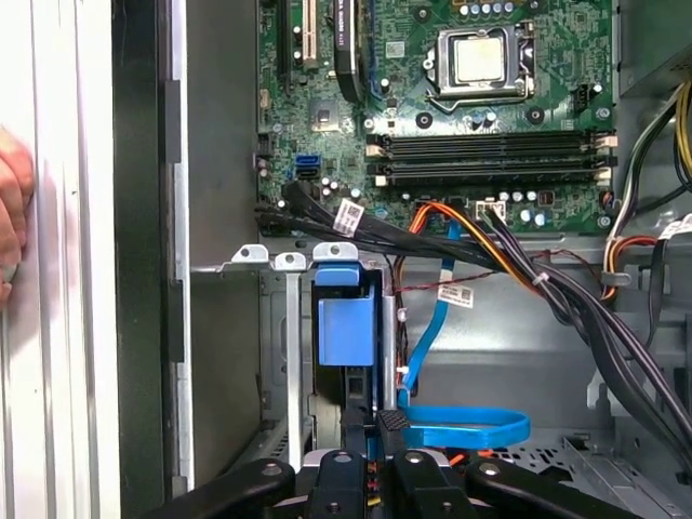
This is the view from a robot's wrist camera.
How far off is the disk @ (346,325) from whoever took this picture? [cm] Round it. About 17 cm.
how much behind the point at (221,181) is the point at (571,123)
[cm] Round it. Roughly 5 cm farther from the camera.
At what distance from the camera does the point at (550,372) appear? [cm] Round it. I'd estimate 31 cm.
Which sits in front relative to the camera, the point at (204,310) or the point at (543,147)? Should be the point at (204,310).
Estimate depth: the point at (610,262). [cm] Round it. Estimated at 27 cm.
